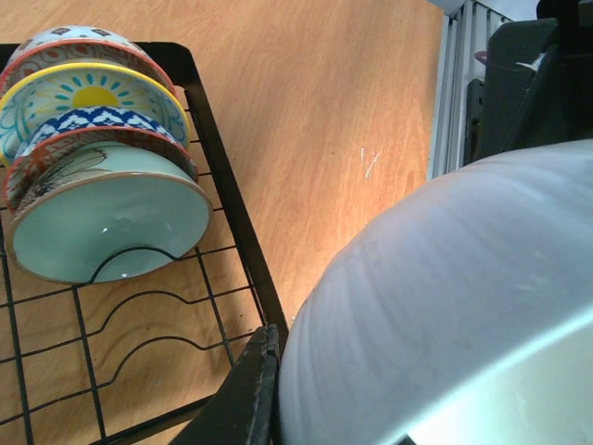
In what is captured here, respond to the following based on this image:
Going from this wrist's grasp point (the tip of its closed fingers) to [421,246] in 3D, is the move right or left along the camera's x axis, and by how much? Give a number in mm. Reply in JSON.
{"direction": "right", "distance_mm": 19}

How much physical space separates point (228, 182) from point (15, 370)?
7.67 inches

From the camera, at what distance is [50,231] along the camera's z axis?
0.219m

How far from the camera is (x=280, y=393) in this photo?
66 mm

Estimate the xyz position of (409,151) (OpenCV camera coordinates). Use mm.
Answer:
(141, -84, 443)

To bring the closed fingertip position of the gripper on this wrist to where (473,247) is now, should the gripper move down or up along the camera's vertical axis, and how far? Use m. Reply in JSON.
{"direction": "up", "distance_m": 0.030}

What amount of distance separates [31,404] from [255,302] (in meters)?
0.166

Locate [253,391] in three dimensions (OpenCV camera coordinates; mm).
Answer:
(-7, 30, 64)

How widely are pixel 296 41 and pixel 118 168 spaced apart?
34.7 centimetres

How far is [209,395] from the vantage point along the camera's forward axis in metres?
0.274

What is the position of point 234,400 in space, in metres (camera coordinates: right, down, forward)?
(-0.010, 0.031, 0.062)

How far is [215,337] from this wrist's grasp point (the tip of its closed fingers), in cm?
21.6

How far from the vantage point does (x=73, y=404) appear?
24.6 centimetres

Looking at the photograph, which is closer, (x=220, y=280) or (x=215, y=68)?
(x=220, y=280)

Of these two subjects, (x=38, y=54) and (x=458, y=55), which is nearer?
(x=38, y=54)

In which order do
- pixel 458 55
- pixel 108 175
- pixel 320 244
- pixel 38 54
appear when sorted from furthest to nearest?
1. pixel 458 55
2. pixel 320 244
3. pixel 38 54
4. pixel 108 175

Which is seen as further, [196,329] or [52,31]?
[196,329]

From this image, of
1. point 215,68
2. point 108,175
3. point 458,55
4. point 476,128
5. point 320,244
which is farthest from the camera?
point 458,55

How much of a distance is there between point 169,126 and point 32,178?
105 millimetres

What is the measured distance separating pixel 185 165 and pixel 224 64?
210 mm

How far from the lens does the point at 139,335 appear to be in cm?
27.6

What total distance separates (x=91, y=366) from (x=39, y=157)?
0.149 m

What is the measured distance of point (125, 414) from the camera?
0.253 m

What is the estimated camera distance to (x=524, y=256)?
4.7cm

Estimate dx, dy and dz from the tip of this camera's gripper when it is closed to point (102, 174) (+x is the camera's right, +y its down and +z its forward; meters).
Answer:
(-0.099, -0.057, 0.090)

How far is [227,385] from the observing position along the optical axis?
6.7 centimetres

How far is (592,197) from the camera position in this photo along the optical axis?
0.047 meters
